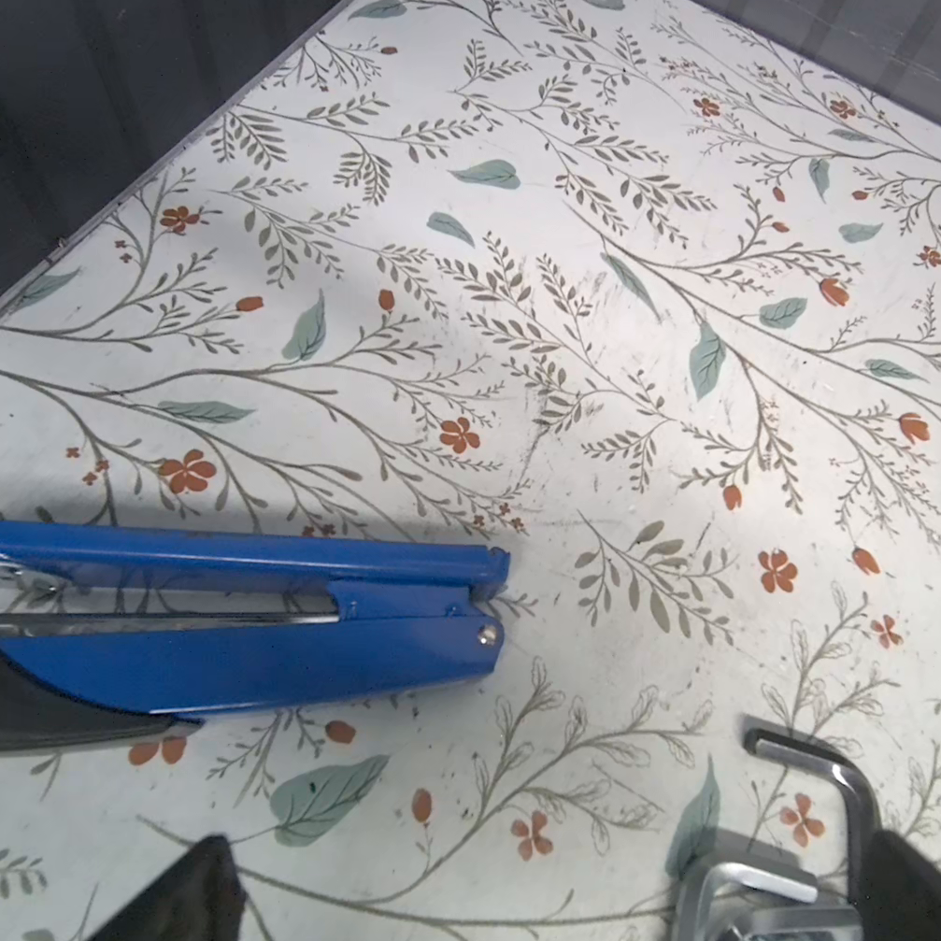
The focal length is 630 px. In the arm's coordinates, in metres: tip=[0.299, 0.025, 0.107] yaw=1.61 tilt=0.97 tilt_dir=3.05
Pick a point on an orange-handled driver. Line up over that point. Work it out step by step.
Orange-handled driver: at (761, 873)
Going straight down, the gripper lands at: (477, 874)
Error right in the picture ~ 0.081 m
Error up in the picture ~ 0.000 m
Picture right, in the arm's axes = (cos(yaw), sin(yaw)) = (cos(1.61), sin(1.61)) = (-0.039, 0.999)
Picture up, in the arm's axes = (-sin(yaw), cos(yaw)) = (-0.999, -0.039)
Move = error right * picture right + error up * picture up = 0.081 * (-0.039, 0.999) + 0.000 * (-0.999, -0.039) = (-0.003, 0.081) m
Goal = tip + move = (0.299, 0.025) + (-0.003, 0.081) = (0.296, 0.106) m
Distance to move = sqrt((-0.003)**2 + 0.081**2) = 0.081 m
Lined up to begin with (within 0.02 m)? 0.081 >= 0.02, so no
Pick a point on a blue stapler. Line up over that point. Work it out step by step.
Blue stapler: at (25, 682)
Going straight down, the gripper lands at: (477, 874)
Error right in the picture ~ -0.113 m
Error up in the picture ~ 0.037 m
Picture right, in the arm's axes = (cos(yaw), sin(yaw)) = (cos(1.61), sin(1.61)) = (-0.039, 0.999)
Picture up, in the arm's axes = (-sin(yaw), cos(yaw)) = (-0.999, -0.039)
Move = error right * picture right + error up * picture up = -0.113 * (-0.039, 0.999) + 0.037 * (-0.999, -0.039) = (-0.033, -0.114) m
Goal = tip + move = (0.299, 0.025) + (-0.033, -0.114) = (0.266, -0.089) m
Distance to move = sqrt((-0.033)**2 + (-0.114)**2) = 0.119 m
Lined up to begin with (within 0.02 m)? 0.119 >= 0.02, so no
